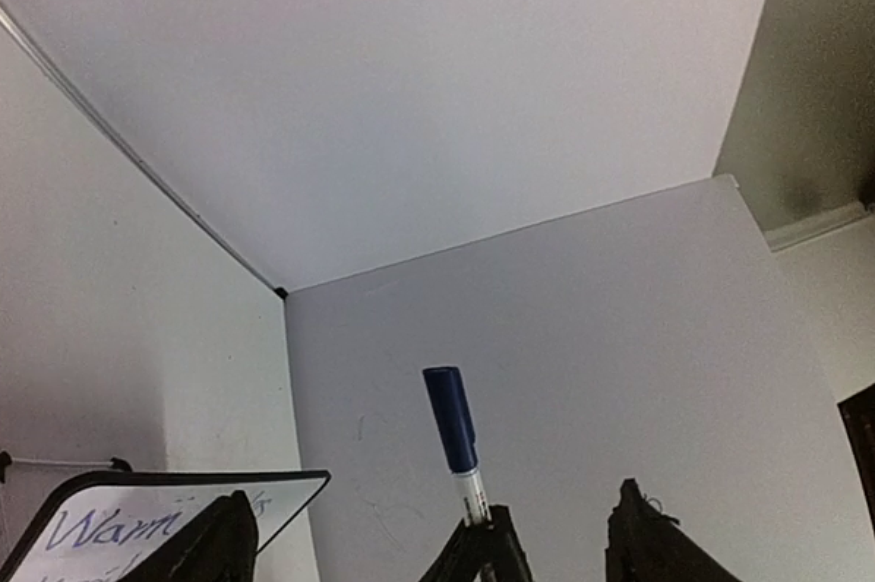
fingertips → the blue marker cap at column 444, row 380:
7.2 cm
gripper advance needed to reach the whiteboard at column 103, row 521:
5.2 cm
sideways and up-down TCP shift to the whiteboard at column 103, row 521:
left by 16.3 cm, then down by 10.4 cm
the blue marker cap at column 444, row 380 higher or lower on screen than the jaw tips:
higher
